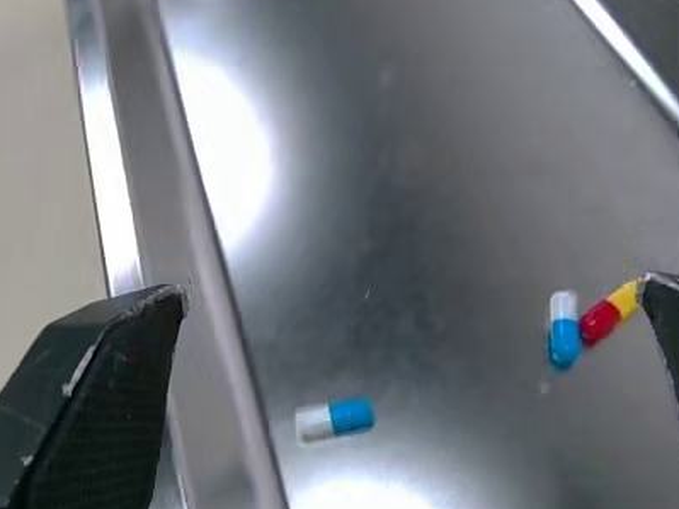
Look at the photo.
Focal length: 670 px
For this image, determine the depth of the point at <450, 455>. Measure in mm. Somewhere near 165 mm.
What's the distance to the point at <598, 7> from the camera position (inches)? Around 10 in.
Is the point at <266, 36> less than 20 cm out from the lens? no
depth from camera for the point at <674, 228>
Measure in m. The camera is 0.20 m from the point at <674, 228>.
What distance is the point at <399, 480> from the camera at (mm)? Approximately 162 mm.
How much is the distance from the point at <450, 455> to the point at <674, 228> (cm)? approx 10 cm
